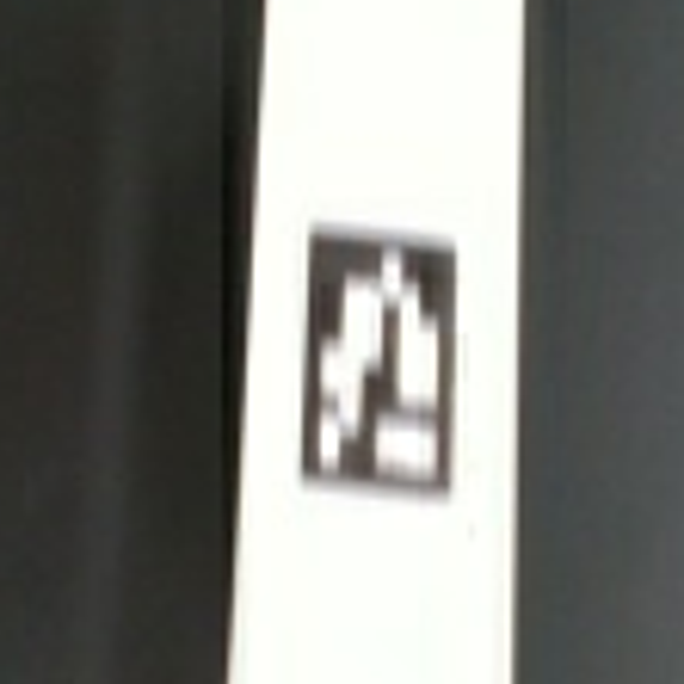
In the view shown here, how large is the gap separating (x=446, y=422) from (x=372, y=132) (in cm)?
2.5

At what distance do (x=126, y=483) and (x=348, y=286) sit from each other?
5.1cm

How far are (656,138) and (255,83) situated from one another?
70 millimetres

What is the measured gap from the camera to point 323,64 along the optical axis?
5.25 inches

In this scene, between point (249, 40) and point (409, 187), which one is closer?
point (409, 187)

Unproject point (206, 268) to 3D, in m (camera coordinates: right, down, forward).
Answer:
(-0.022, -0.007, 0.165)

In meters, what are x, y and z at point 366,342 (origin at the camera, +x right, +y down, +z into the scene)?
(0.003, 0.000, 0.126)

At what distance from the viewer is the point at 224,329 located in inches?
6.44

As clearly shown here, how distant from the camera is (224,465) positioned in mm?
160

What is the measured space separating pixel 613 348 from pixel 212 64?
7.4 centimetres

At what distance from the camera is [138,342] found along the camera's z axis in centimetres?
16.4

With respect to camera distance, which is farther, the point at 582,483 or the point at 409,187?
the point at 582,483

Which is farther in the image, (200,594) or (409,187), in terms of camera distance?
(200,594)

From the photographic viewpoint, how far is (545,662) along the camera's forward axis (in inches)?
6.05

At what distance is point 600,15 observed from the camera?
0.172 m

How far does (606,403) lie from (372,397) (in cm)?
5.4

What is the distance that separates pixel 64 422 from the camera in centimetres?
16.2

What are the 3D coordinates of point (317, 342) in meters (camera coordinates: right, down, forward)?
(-0.003, 0.000, 0.127)

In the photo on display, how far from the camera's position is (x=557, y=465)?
0.522 feet

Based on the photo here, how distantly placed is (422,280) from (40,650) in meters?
0.071

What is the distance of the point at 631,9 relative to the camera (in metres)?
0.172
